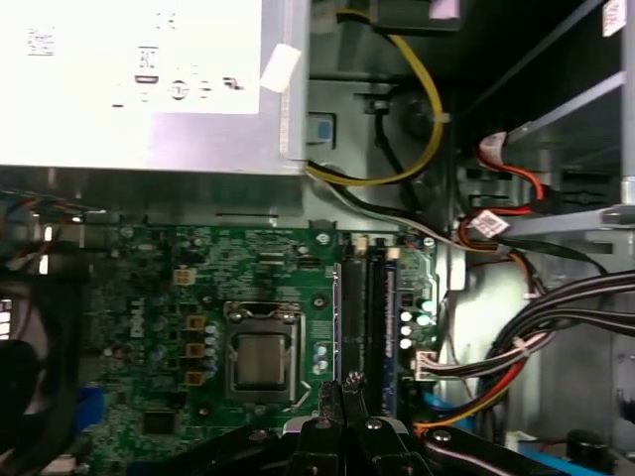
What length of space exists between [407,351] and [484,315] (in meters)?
0.071

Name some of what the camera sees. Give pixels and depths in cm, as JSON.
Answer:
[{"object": "green motherboard", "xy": [179, 268], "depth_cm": 26.4}]

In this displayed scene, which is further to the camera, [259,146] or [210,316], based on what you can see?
[210,316]

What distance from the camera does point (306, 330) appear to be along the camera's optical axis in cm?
26.6

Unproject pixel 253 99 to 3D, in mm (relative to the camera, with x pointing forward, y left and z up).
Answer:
(126, 20, 46)

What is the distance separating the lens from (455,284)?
0.902 feet

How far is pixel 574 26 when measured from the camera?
6.36 inches

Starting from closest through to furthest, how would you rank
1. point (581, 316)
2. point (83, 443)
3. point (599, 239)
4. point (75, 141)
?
point (75, 141) → point (581, 316) → point (599, 239) → point (83, 443)

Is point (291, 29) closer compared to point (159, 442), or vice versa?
point (291, 29)

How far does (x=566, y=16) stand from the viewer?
176 mm

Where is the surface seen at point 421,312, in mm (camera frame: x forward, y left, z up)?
(264, -70, -47)

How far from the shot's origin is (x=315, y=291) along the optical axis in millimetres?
267

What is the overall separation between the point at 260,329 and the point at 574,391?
23.7cm

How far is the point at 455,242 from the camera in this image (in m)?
0.258

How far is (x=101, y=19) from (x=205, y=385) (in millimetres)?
216

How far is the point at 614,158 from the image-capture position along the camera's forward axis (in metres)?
0.234

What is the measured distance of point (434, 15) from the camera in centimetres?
13.3

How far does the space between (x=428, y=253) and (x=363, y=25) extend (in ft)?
0.483
